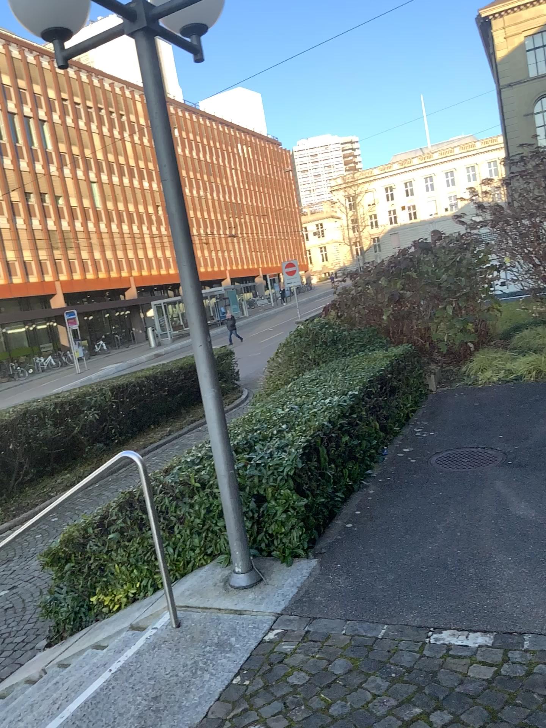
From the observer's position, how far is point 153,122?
126 inches

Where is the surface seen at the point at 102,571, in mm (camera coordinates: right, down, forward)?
(-1259, 1603, 4500)

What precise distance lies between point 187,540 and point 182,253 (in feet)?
6.39

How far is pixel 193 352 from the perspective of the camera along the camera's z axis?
11.3 ft

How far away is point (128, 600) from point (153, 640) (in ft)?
3.65

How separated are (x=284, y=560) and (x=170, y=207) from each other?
2229mm

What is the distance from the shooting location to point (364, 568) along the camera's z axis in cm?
347

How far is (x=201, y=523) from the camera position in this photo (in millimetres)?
4199

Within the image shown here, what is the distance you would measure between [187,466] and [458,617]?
7.38 ft

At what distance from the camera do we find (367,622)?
290cm

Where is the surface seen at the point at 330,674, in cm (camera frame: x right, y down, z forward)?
(25, 135, 257)

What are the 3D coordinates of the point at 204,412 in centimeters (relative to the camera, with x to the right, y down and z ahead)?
(-39, 33, 352)

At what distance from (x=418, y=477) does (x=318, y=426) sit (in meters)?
0.95

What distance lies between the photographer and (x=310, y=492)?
4.41 m

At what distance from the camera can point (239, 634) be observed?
3016mm

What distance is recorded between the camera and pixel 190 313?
3.45m

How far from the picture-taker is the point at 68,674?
3.19 meters

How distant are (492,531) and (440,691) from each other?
1.53m
